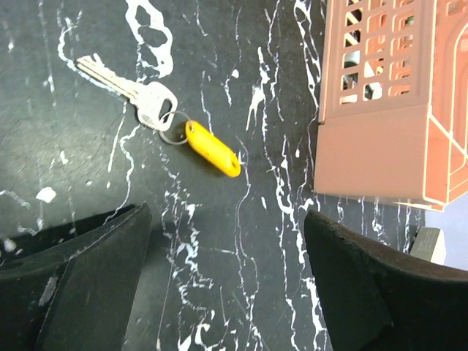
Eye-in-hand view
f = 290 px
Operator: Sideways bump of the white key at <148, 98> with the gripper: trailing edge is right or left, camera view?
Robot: right
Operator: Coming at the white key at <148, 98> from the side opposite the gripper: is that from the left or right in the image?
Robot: left
